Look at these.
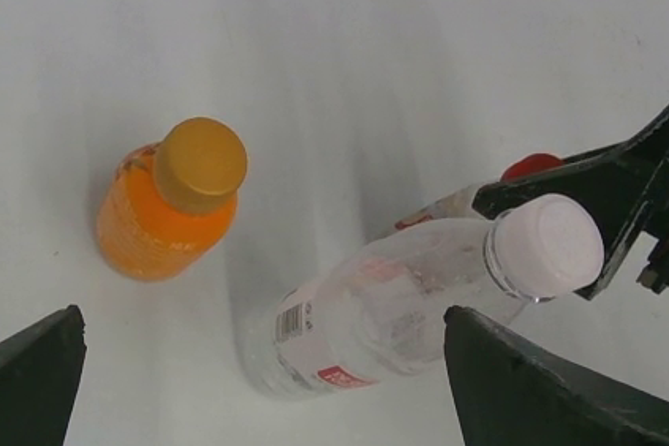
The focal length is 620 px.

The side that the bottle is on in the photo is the left.
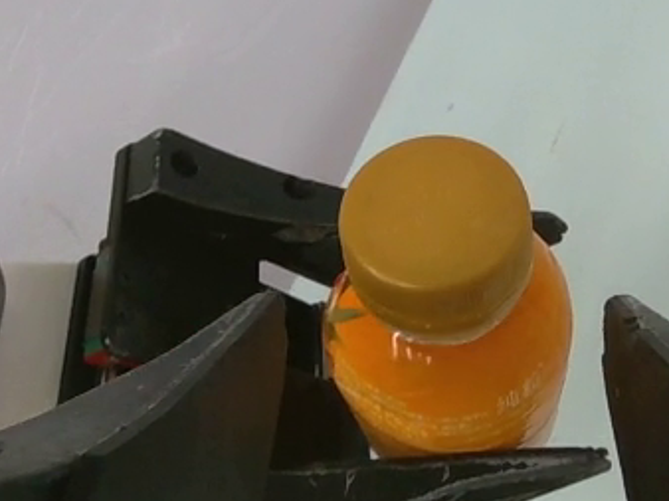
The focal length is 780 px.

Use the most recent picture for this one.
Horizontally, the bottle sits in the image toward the right.
